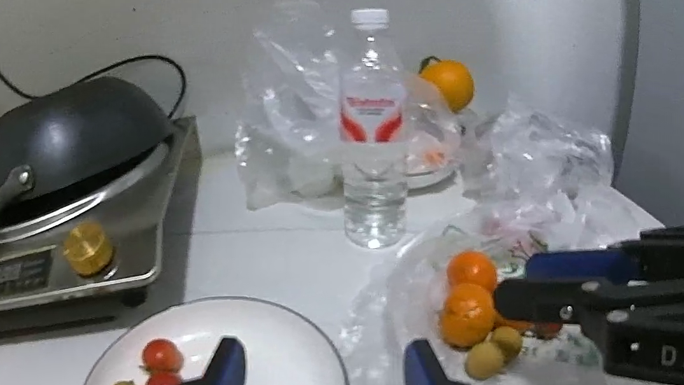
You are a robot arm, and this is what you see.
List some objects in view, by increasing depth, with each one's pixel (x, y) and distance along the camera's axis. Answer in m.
- small yellow-brown fruit: [484, 360]; 0.238 m
- small yellow-brown fruit: [508, 339]; 0.248 m
- red cherry tomato: [161, 354]; 0.249 m
- orange fruit: [467, 316]; 0.250 m
- orange fruit: [474, 267]; 0.287 m
- clear plastic water bottle: [373, 92]; 0.306 m
- clear plastic bag: [523, 152]; 0.330 m
- white plate: [423, 179]; 0.455 m
- orange fruit: [454, 80]; 0.553 m

